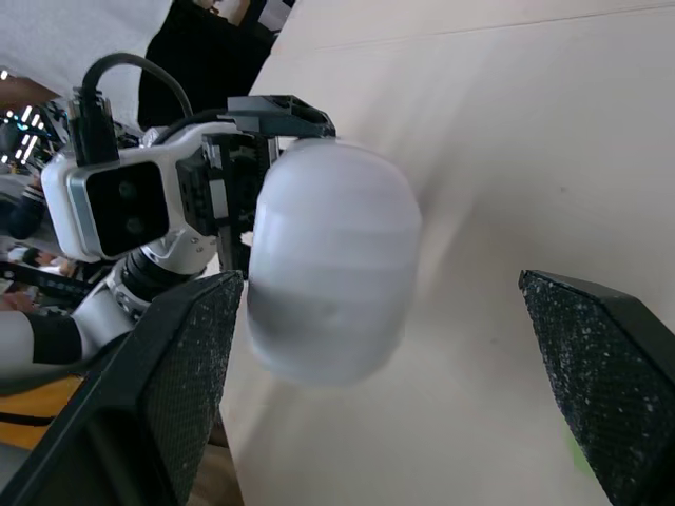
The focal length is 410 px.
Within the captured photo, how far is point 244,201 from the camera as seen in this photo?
0.19m

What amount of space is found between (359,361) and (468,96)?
251mm

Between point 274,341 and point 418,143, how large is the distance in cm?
25.2

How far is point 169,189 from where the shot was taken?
7.42 inches

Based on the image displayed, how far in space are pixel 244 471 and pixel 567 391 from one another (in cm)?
30.3

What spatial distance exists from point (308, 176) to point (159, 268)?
251mm

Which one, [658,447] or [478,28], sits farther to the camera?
[478,28]

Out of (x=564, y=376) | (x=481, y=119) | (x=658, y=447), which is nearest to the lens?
(x=658, y=447)

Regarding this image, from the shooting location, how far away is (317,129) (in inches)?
6.12

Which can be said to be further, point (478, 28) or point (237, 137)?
point (478, 28)

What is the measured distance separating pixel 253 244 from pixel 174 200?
10.9 centimetres

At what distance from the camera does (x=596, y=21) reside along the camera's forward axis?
0.753ft

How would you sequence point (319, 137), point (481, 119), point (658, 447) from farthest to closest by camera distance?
point (481, 119) → point (319, 137) → point (658, 447)

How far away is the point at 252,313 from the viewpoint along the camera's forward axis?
0.10 meters

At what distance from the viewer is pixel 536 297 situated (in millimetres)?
95

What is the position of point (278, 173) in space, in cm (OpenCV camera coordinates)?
(-1.5, -2.0, 10.2)

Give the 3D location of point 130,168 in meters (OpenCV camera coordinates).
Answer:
(-0.089, -0.037, 0.174)

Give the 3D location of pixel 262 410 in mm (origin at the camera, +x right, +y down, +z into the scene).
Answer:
(-63, 129, 337)

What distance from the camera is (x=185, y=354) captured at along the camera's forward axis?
67 mm

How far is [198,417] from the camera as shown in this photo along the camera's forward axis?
2.84 inches

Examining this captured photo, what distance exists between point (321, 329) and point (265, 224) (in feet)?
0.09

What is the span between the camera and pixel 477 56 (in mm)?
303

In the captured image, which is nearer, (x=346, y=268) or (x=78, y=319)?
(x=346, y=268)
